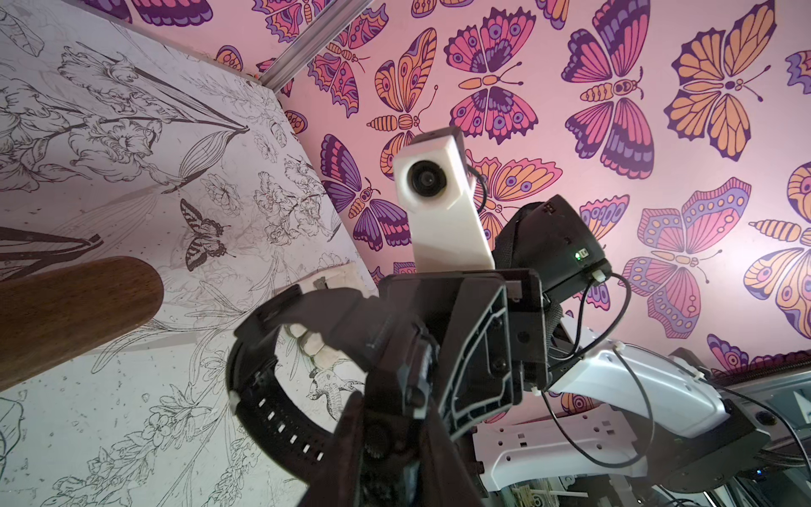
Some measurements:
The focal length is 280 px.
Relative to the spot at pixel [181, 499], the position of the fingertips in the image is higher.
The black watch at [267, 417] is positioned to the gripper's left.
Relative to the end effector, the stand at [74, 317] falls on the left.
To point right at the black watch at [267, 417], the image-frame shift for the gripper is down.
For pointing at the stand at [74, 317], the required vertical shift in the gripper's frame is down.
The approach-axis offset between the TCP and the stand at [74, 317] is 7.0cm.
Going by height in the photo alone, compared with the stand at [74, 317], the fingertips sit lower.
